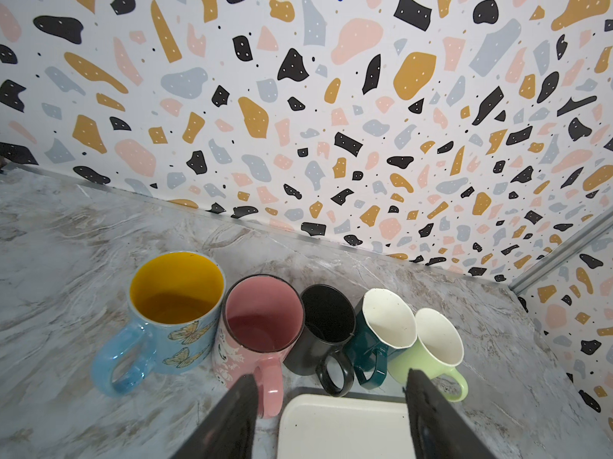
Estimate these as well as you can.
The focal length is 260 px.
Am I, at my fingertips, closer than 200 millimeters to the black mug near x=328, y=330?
No

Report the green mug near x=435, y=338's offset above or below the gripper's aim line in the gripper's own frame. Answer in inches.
9 inches down

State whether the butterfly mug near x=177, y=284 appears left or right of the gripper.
Left

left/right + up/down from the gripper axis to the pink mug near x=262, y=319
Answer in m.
0.09 meters left / 0.16 meters down

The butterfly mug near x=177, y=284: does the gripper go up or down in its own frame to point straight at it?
Down

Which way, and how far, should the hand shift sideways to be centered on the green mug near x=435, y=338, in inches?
7 inches right

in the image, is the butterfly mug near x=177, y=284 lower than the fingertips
No

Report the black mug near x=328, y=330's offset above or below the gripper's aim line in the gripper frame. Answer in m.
0.20 meters down

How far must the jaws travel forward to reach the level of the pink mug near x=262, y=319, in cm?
Around 21 centimeters

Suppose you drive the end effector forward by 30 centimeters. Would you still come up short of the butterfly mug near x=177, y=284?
No

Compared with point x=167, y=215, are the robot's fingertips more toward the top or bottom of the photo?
Bottom

